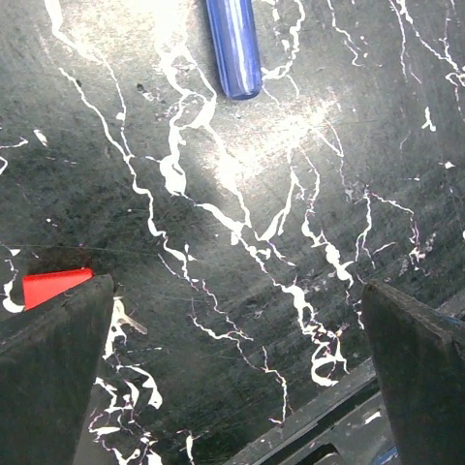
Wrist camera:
How far is the fingertip position from the blue-handled screwdriver? In centimeters, please. No need to be exact.
=> I estimate 12 cm.
Are my finger tips less than 5 cm off from the red block at pixel x=43, y=286? Reply YES or NO.
=> NO
